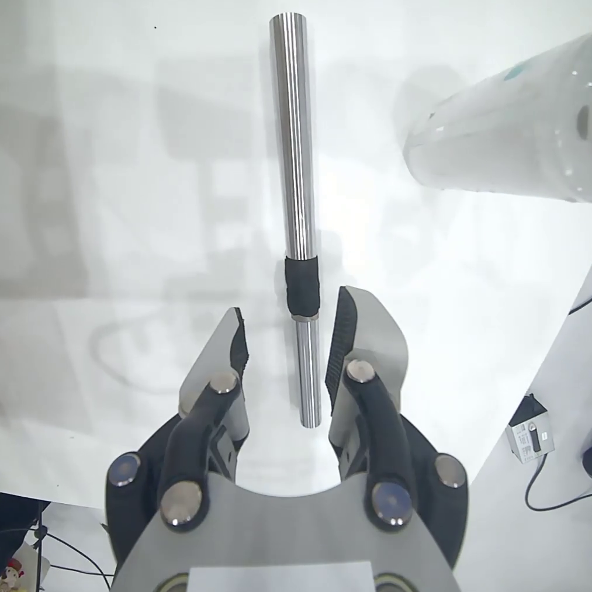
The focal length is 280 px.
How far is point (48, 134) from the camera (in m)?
0.136
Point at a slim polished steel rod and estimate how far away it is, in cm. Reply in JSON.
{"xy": [294, 134], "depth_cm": 13.4}
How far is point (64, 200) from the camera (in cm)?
15.1
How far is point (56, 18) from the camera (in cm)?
11.5
